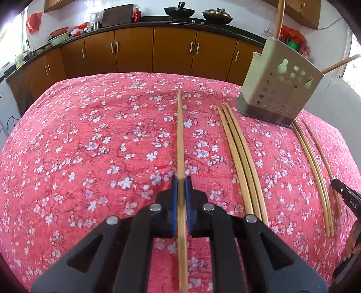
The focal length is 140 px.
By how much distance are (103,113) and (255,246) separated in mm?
221

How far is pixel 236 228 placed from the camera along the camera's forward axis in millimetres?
62

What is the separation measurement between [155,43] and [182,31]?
0.855 feet

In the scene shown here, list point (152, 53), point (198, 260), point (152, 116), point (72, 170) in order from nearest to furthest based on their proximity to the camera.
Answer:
point (198, 260)
point (72, 170)
point (152, 116)
point (152, 53)

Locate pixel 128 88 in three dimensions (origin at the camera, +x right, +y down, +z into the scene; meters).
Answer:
(-0.094, -0.108, 0.228)

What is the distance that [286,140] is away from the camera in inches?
7.54

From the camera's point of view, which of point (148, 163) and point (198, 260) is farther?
point (148, 163)

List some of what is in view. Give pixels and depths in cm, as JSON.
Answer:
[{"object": "red flowered tablecloth", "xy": [90, 147], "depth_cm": 14.0}, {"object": "beige perforated utensil holder", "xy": [278, 90], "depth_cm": 16.6}, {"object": "bamboo chopstick", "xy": [180, 135], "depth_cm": 16.0}]

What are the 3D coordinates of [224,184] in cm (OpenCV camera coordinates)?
(4.5, 3.8, 13.1)

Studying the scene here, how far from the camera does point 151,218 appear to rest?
0.212ft

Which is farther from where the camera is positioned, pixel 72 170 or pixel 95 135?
pixel 95 135

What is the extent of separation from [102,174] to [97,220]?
47 millimetres

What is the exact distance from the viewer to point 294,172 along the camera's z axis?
0.148 meters

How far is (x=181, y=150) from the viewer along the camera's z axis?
146 millimetres

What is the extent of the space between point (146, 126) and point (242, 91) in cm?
18.0

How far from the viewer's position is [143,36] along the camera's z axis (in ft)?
3.039

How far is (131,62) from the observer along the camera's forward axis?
1.126m

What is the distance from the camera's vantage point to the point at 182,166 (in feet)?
0.431
